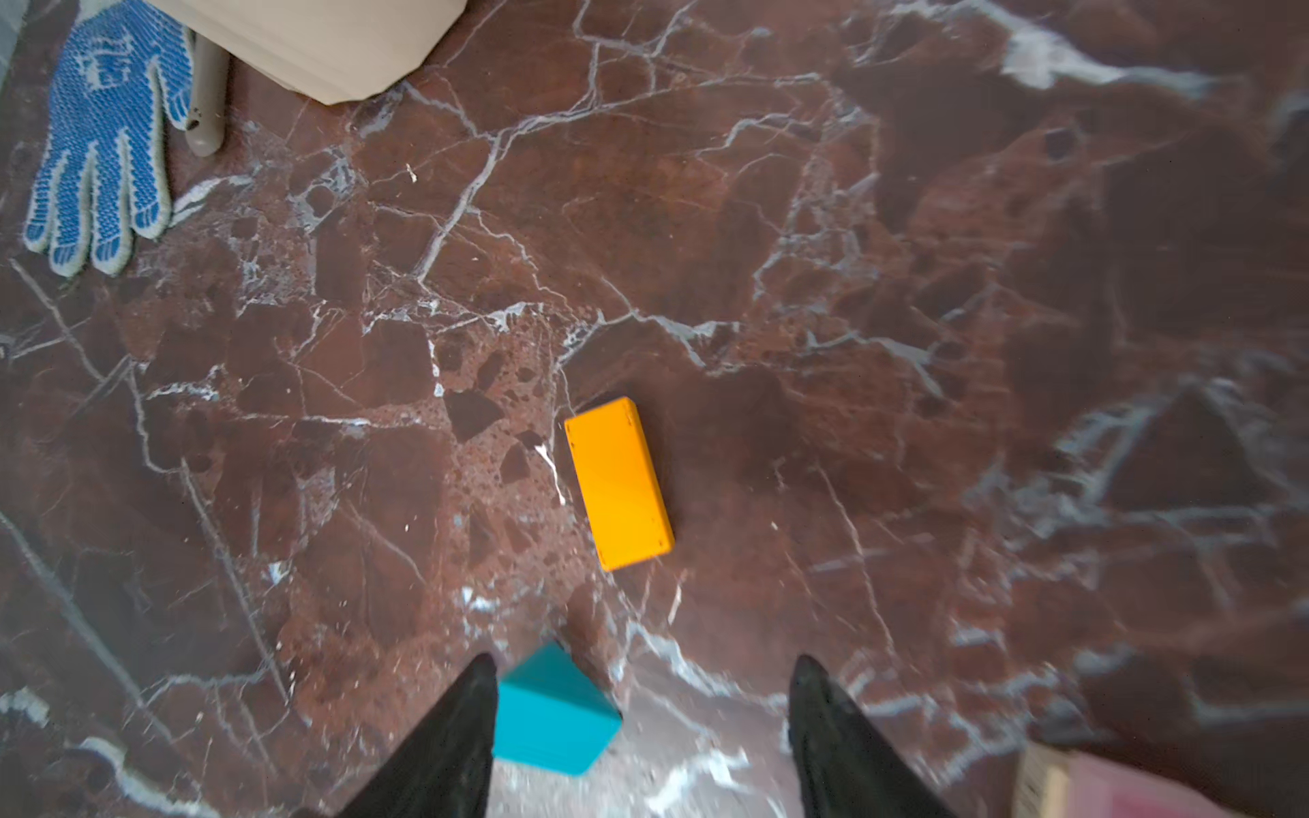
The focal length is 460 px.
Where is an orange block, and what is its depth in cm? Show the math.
Location: (607, 438)
Opposite edges: (582, 494), (654, 473)
Span in pixels = √((654 − 582)² + (494 − 473)²) = 75 px
Physical span ≈ 3.0 cm
Depth = focal length × physical span ÷ span in pixels = 460 × 3.0 ÷ 75 = 18.4 cm
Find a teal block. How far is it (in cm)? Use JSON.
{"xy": [556, 720], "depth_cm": 17.0}
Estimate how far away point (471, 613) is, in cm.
20.4
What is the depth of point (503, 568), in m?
0.20
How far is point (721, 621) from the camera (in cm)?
17.9
